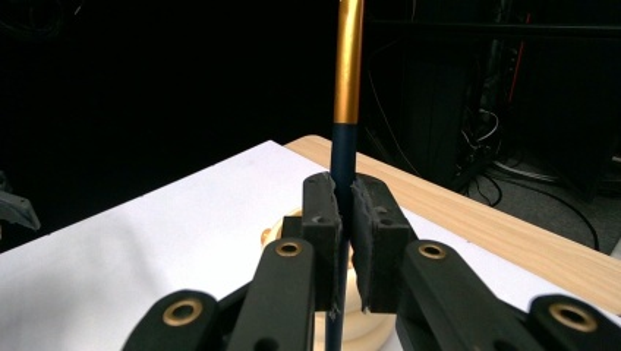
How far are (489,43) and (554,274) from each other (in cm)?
141.0

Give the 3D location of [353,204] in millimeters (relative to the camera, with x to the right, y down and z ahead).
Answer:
(12, 8, 89)

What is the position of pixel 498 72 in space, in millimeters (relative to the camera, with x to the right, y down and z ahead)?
(848, -468, 1413)

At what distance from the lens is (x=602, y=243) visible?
3.683ft

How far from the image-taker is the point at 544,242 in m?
0.36

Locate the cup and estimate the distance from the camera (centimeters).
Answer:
(366, 322), 22.3 centimeters

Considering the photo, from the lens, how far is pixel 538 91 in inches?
53.02

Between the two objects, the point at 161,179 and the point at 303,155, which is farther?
the point at 161,179

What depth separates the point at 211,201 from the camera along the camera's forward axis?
18.81 inches

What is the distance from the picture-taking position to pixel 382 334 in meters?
0.25

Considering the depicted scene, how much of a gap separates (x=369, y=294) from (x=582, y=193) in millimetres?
1545

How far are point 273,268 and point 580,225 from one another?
5.098 ft

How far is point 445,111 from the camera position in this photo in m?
1.24

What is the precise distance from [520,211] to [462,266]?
4.945 ft

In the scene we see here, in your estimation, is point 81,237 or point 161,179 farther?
point 161,179

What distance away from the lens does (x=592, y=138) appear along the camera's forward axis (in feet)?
3.77

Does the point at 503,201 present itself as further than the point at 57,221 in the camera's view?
Yes

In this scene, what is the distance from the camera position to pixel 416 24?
97.1 cm
